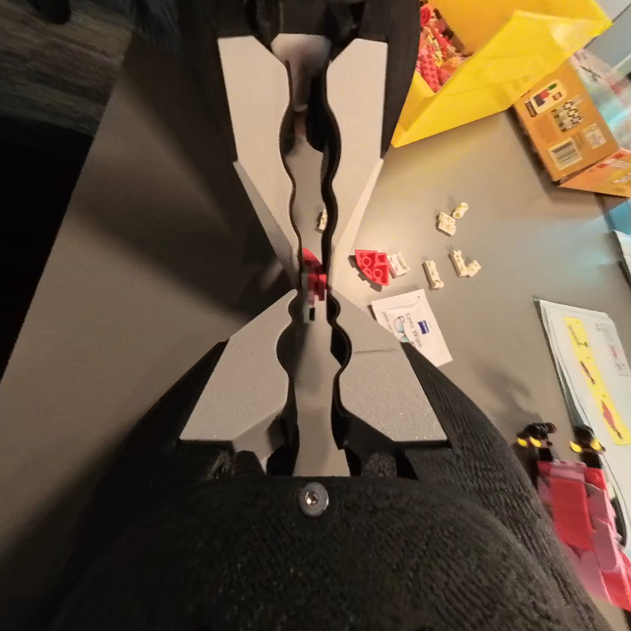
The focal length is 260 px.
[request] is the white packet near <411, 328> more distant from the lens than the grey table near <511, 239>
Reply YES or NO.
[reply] NO
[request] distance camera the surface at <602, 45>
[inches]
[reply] The surface at <602, 45> appears at a camera distance of 86.2 in.
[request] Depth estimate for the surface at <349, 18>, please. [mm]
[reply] The depth of the surface at <349, 18> is 102 mm.
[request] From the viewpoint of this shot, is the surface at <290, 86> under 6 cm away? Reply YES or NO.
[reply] NO
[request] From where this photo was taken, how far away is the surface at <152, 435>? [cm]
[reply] In camera coordinates, the surface at <152, 435> has a depth of 6.5 cm.
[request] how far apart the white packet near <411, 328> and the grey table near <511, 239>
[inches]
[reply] A straight line from the white packet near <411, 328> to the grey table near <511, 239> would be 7.2 in long.
